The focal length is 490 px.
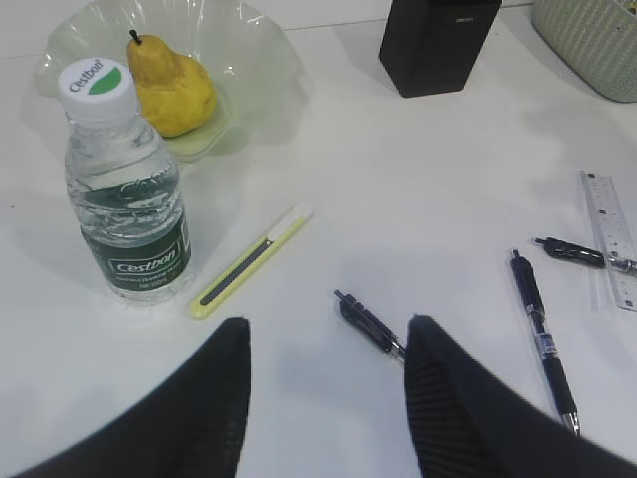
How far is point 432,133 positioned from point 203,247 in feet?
0.834

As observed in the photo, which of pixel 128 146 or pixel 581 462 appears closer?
pixel 581 462

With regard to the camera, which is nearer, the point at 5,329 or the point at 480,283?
the point at 5,329

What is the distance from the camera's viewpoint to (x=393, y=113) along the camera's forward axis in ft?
1.652

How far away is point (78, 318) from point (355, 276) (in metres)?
0.202

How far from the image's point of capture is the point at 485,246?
417 mm

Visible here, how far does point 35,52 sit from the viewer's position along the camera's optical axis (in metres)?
0.496

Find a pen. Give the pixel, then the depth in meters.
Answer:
(370, 323), 0.355 meters

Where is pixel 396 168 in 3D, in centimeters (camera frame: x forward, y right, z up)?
(45.9, 7.2, 5.1)

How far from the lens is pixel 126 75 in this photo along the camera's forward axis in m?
0.227

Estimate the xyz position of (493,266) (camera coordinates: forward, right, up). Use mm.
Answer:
(406, 143, -36)

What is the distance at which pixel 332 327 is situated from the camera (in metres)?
0.359

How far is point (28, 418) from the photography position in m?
0.302

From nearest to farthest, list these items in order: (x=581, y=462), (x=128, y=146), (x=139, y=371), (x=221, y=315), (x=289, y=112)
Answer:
(x=581, y=462), (x=128, y=146), (x=139, y=371), (x=221, y=315), (x=289, y=112)

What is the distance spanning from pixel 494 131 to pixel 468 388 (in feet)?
1.518

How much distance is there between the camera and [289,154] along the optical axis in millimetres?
454

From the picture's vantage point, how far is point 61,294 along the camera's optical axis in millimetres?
351

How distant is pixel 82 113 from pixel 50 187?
0.706ft
